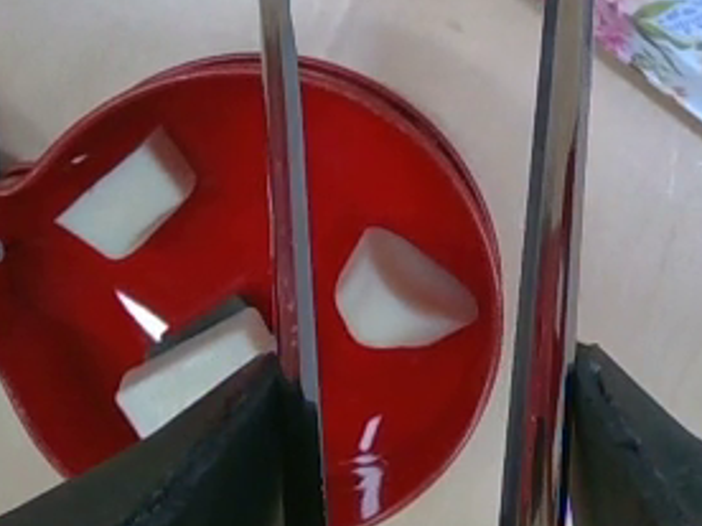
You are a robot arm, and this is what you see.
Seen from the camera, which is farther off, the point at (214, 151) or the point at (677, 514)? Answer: point at (214, 151)
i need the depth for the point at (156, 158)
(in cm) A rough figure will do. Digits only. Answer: 22
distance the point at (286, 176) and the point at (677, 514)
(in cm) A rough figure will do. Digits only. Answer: 16
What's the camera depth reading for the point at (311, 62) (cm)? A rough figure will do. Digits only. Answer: 23
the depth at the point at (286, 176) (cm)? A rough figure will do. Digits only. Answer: 23
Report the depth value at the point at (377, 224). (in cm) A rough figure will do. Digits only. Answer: 24
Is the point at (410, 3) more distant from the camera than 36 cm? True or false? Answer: false
